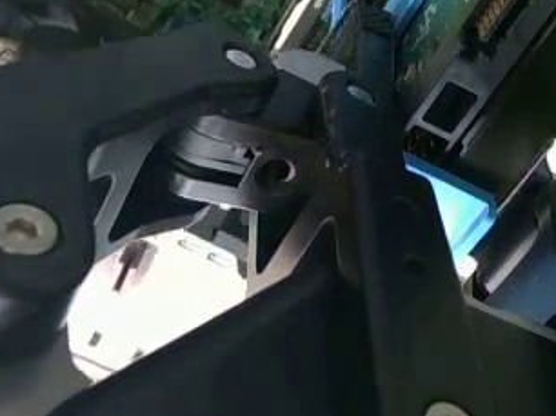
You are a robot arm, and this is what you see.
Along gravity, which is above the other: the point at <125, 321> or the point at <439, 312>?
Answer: point at <439, 312>
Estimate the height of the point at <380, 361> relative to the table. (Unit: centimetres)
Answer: 38.2
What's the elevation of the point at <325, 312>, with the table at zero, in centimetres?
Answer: 37.2
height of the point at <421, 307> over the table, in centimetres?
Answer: 37.3
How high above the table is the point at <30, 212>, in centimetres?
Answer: 37.6
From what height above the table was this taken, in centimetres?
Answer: 42.8
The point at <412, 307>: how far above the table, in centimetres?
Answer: 37.4
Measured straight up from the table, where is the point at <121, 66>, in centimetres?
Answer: 34.6
